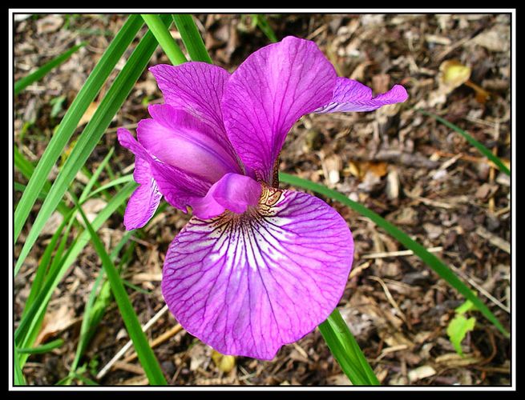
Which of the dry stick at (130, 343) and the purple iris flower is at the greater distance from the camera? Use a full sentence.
Of the dry stick at (130, 343) and the purple iris flower, the one with the larger depth is the dry stick.
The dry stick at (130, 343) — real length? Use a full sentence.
The actual length of the dry stick at (130, 343) is close to 5.0 centimetres.
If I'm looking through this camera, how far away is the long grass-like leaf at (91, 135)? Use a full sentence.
The long grass-like leaf at (91, 135) is at a depth of 27.0 centimetres.
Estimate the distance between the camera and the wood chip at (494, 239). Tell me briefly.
The wood chip at (494, 239) sits 37.6 centimetres from the camera.
